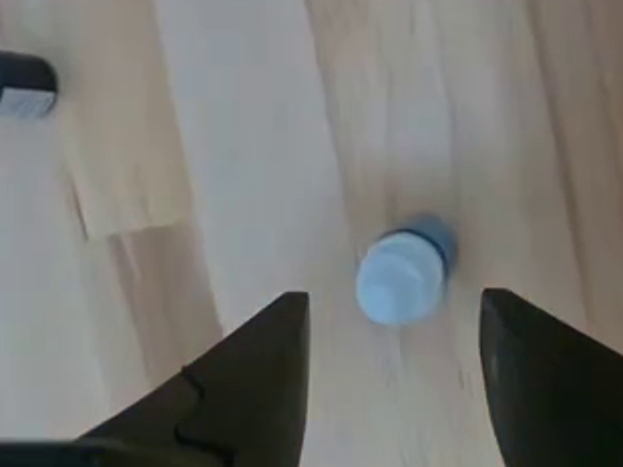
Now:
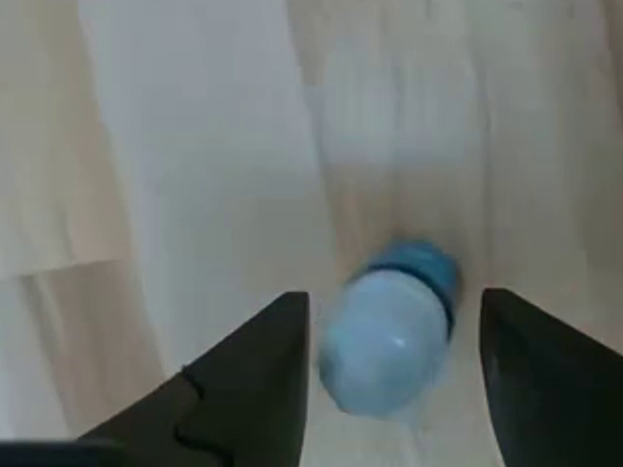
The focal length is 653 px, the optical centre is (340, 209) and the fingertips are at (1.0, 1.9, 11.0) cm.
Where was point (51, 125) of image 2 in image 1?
[138, 123]
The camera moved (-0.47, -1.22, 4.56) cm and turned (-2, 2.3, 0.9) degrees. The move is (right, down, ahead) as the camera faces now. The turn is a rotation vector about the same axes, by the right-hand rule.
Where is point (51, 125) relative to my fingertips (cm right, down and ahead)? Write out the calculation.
Match in image 1: (138, 123)
Lens distortion: small
Corrected for the turn = (138, 123) rotated by (2, -2.3, -0.9) degrees = (106, 102)
Parallax in x = 106 - 51 = 55 px
Pixels from centre = 106 - 340 = -234 px
Depth = (focal length * move right - pixels from centre * move ahead) / parallax = (653 * (-0.47) - (-234) * 4.56) / 55 = (-306.91 - (-1067.04)) / 55 = 760.13 / 55 = 13.8 cm
Right of the camera = (x - centre x) * depth / focal length = (51 - 340) * 13.8 / 653 = -6.1 cm
Down from the camera = (y - centre y) * depth / focal length = (125 - 209) * 13.8 / 653 = -1.8 cm
From the fingertips = (right, down, depth) - fingertips = (-6.1, -1.8, 13.8) - (1.0, 1.9, 11.0) = (-7.1, -3.7, 2.8) cm
Is that point where the fingertips would close? no
